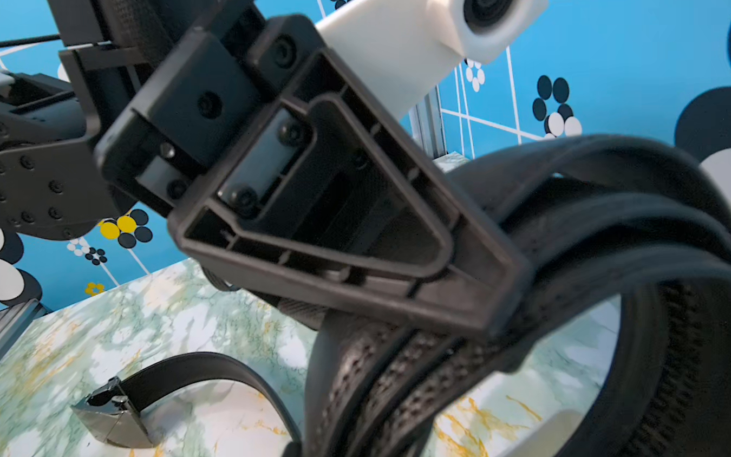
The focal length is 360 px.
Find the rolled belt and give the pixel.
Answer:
[609,230]

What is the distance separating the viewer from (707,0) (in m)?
0.24

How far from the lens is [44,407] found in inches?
12.94

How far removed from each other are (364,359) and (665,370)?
0.319ft

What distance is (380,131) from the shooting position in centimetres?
9.1

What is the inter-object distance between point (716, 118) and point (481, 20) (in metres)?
0.21

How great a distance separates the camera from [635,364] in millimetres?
116

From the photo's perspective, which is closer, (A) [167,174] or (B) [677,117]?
(A) [167,174]

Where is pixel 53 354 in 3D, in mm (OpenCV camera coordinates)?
(-388, 146, 405)

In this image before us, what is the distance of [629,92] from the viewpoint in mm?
295

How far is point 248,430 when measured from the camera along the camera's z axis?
260 millimetres

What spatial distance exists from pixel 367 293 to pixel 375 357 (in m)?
0.01

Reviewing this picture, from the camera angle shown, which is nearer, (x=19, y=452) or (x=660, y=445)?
(x=660, y=445)

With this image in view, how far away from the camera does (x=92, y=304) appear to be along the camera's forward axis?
486mm

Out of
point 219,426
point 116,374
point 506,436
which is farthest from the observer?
point 116,374

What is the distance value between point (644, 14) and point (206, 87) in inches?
11.72

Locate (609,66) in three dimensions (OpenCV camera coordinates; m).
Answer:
(0.183, -0.113, 0.305)

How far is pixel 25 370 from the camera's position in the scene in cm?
39.0
